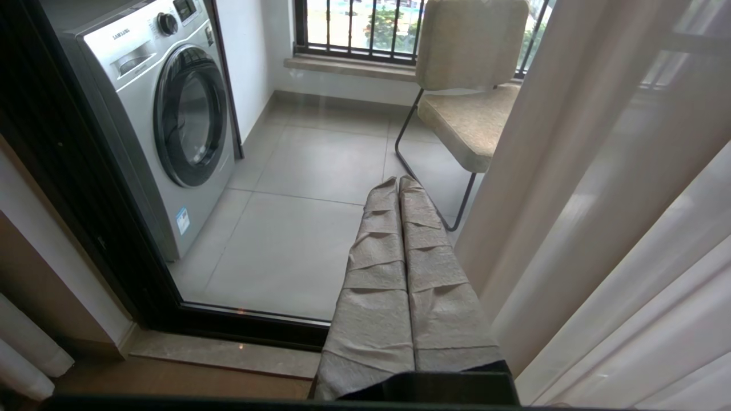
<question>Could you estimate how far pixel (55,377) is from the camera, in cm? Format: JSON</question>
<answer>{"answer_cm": 104}</answer>
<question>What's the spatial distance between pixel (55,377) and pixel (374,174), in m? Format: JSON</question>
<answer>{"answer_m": 1.32}</answer>
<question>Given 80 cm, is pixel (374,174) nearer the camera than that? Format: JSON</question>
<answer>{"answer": false}</answer>
